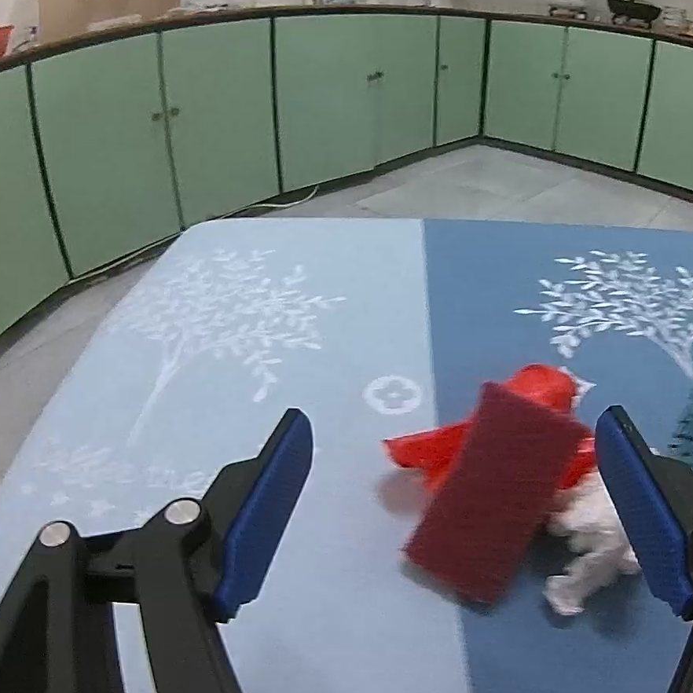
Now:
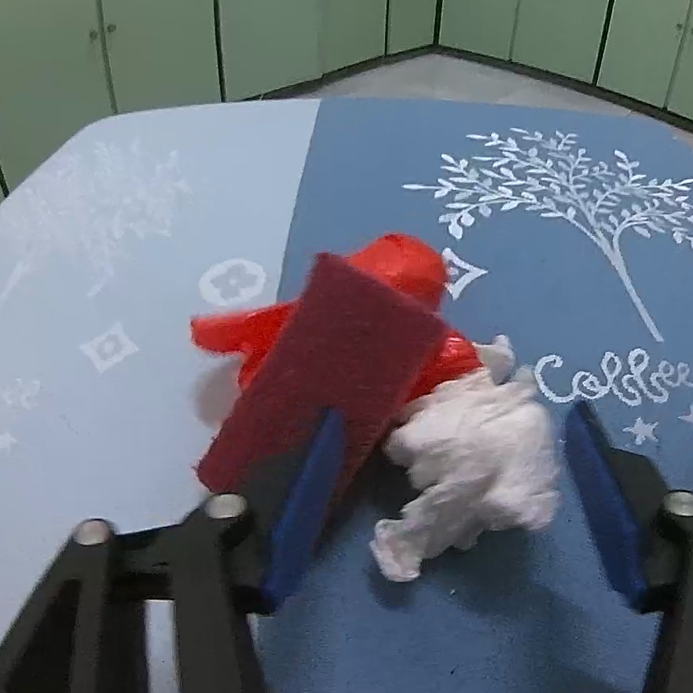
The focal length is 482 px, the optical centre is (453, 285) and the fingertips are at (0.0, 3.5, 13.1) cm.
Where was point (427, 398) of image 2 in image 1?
[577, 490]
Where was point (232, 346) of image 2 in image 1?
[424, 457]
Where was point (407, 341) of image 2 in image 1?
[561, 447]
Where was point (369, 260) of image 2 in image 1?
[522, 386]
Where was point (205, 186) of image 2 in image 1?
[342, 304]
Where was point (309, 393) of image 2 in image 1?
[491, 490]
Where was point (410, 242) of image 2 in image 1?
[547, 369]
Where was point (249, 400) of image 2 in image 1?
[443, 496]
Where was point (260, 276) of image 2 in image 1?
[417, 391]
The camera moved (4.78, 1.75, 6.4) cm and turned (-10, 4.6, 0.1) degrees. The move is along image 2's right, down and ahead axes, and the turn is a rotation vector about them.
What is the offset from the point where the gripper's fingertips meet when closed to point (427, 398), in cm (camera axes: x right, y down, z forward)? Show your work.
Same point in image 1: (577, 490)
Lens distortion: too large to triangulate
Depth ~ 12.7 cm
Right of the camera = (x - centre x) * depth / focal length = (427 - 453) * 12.7 / 482 = -0.7 cm
Down from the camera = (y - centre y) * depth / focal length = (398 - 285) * 12.7 / 482 = 3.0 cm
Offset = (right, down, depth) - fingertips = (-0.7, 3.0, 12.7) - (0.0, 3.5, 13.1) = (-0.7, -0.5, -0.4) cm
Between the fingers? yes
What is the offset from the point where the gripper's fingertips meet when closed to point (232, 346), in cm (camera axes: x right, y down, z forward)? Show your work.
Same point in image 1: (424, 457)
Lens distortion: too large to triangulate
Depth ~ 14.7 cm
Right of the camera ~ -7.3 cm
Down from the camera ~ 2.0 cm
Offset = (right, down, depth) - fingertips = (-7.3, 2.0, 14.7) - (0.0, 3.5, 13.1) = (-7.3, -1.5, 1.6) cm
Between the fingers? no
